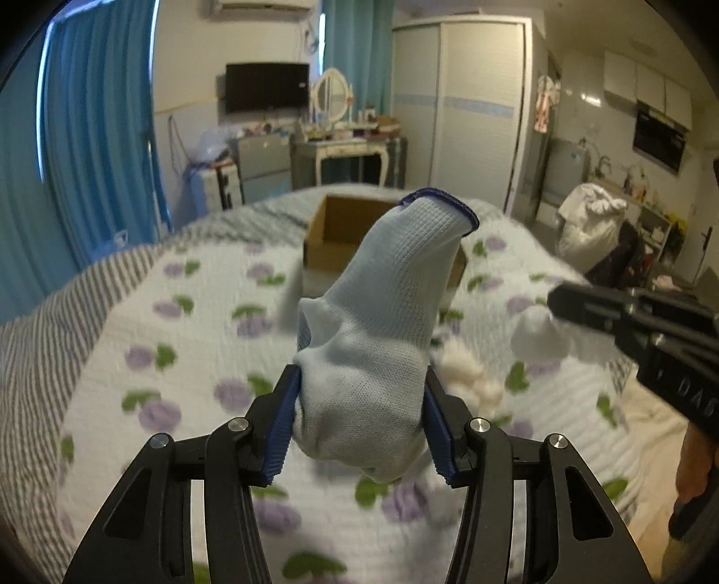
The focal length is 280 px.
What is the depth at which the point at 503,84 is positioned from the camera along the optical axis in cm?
143.3

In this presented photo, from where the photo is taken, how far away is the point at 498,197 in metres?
1.997

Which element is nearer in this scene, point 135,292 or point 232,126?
point 135,292

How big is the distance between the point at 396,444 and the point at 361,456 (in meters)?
0.013

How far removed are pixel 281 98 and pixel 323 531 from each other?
95.50 inches

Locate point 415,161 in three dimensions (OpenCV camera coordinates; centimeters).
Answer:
(59.1, -139.3, 246.8)

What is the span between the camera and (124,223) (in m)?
1.452

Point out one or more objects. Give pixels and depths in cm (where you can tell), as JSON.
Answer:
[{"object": "pale blue knit glove", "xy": [387, 315], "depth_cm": 10.2}, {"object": "open cardboard box", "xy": [342, 234], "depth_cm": 50.7}, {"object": "grey striped blanket", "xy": [45, 315]}]

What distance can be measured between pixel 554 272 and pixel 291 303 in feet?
1.461

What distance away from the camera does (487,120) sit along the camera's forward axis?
67.43 inches

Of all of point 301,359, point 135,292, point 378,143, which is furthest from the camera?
point 378,143

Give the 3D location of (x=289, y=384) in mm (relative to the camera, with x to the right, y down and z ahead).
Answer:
(-24, 29, 95)

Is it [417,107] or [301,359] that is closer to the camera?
[301,359]

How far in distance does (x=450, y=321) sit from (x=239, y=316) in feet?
1.003

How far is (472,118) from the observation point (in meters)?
1.809

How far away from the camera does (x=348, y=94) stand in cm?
200.0

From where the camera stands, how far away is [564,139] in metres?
2.053

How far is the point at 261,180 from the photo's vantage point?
5.654 feet
